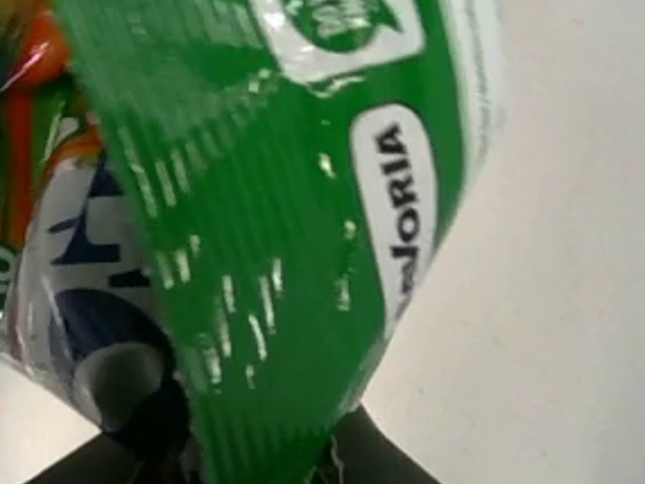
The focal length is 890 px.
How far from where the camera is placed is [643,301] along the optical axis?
17.69 inches

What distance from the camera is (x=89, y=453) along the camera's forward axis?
9.9 cm

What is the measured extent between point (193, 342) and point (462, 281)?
0.338 meters

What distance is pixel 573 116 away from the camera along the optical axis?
0.454 meters

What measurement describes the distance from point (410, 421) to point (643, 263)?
157 mm

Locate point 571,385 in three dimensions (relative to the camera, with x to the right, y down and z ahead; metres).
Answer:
(0.118, 0.069, 0.423)

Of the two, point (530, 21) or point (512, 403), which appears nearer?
point (512, 403)

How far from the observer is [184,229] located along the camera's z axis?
0.262ft

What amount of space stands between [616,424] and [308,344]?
37.8cm

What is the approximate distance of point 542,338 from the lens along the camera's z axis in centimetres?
42.2

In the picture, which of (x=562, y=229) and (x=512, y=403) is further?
(x=562, y=229)

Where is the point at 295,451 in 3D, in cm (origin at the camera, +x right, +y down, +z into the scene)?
(-0.3, 2.1, 9.0)

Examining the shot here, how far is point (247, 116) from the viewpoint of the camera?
0.081 meters

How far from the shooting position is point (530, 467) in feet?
1.334

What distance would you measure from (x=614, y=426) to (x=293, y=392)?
1.237ft

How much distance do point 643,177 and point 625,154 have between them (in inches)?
0.61

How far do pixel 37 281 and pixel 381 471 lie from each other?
0.042 m

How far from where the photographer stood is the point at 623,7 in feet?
1.577

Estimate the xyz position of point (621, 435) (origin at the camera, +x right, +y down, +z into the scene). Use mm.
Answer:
(145, 94, 430)

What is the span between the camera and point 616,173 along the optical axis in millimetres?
458
